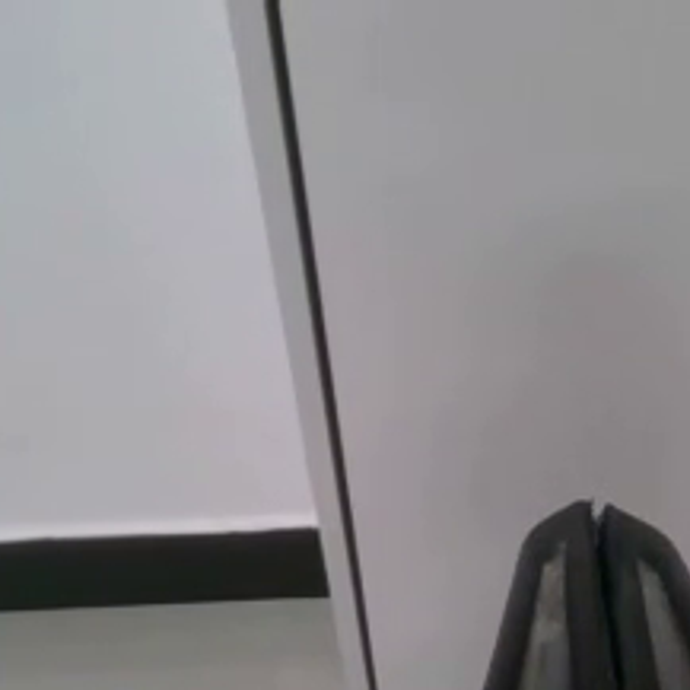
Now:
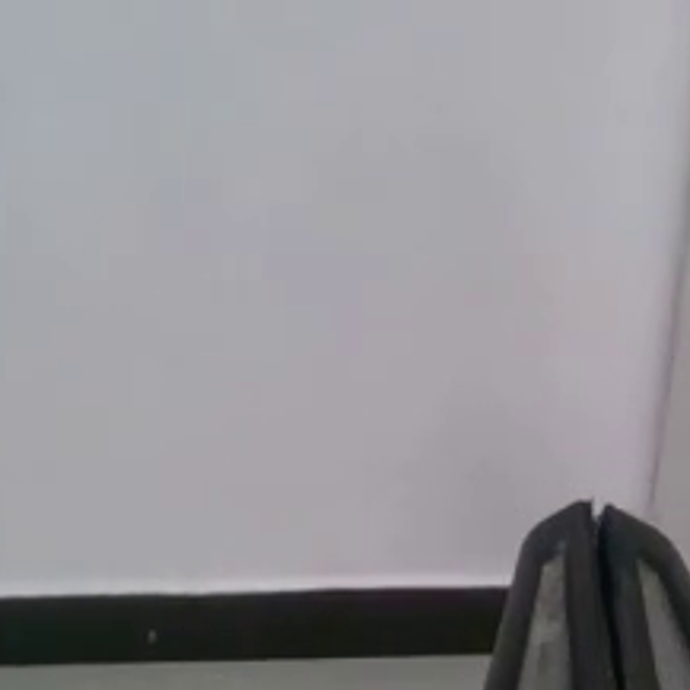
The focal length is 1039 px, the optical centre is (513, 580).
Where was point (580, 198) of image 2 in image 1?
[170, 93]
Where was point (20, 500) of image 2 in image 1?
out of view
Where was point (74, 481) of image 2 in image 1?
out of view
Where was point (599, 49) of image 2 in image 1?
out of view
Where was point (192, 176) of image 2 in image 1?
out of view
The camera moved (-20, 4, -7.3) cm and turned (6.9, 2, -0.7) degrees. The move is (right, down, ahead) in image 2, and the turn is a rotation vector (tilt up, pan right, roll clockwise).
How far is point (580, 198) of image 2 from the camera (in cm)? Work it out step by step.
In image 1: (170, 93)
Lens distortion: small
Without the rotation = (170, 93) rotated by (-6.9, -2, 0.7) degrees = (152, 229)
Disparity in x = 152 - 580 = -428 px
Pixels from centre = 152 - 513 = -361 px
Depth = (focal length * move right - pixels from centre * move ahead) / disparity = (1039 * (-20) - (-361) * (-7.3)) / (-428) = (-20780 - 2635.3) / (-428) = -23415.3 / (-428) = 54.7 cm
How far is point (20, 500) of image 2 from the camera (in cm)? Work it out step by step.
In image 1: out of view, so can't triangulate
Depth by eye ≈ 62.2 cm
